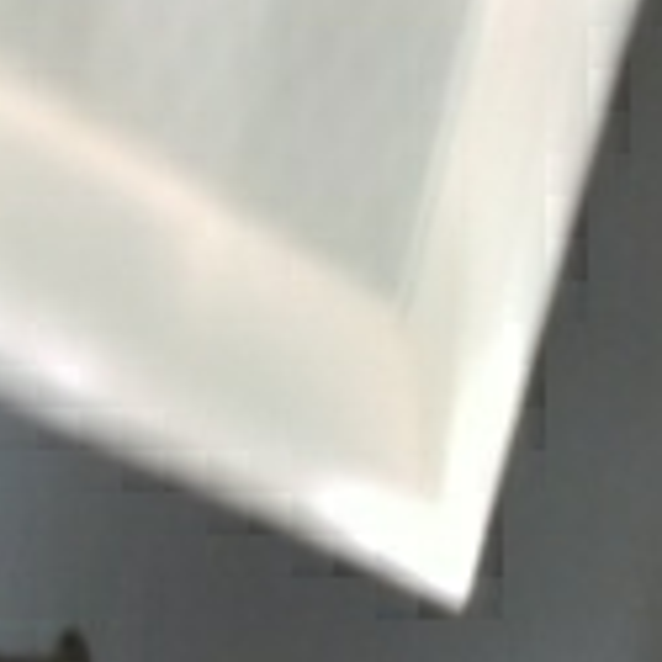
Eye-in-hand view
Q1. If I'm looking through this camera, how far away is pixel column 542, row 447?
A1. That's 14.8 centimetres.

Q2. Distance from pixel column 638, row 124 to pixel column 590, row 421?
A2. I get 3.1 centimetres.

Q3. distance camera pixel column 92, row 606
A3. Roughly 14.7 centimetres from the viewpoint.

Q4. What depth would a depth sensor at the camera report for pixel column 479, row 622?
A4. Somewhere near 15.5 centimetres.

